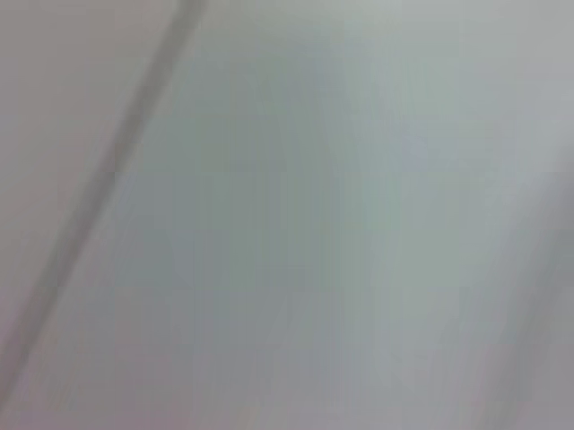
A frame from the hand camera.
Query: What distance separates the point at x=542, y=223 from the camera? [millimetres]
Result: 753
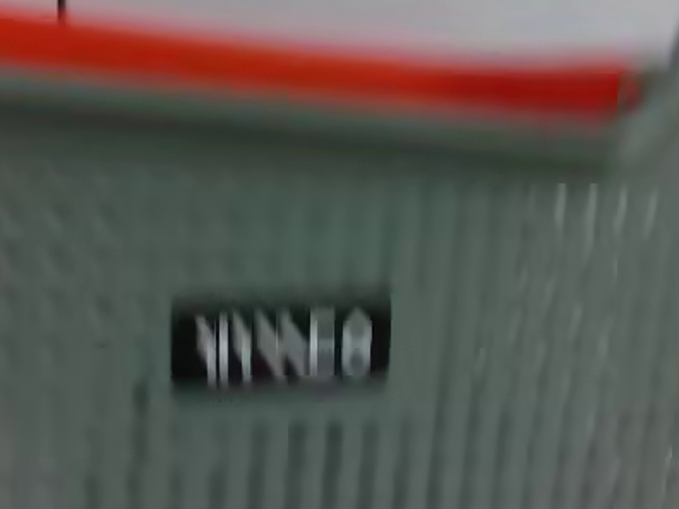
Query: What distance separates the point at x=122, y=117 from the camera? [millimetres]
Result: 234
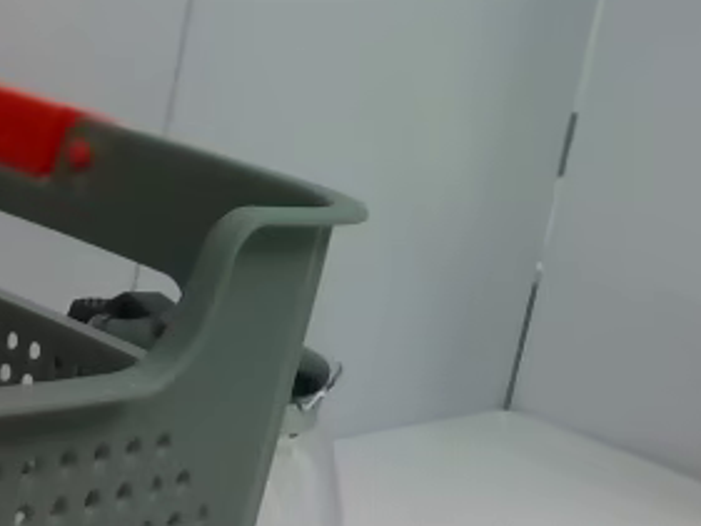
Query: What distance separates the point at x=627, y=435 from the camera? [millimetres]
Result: 997
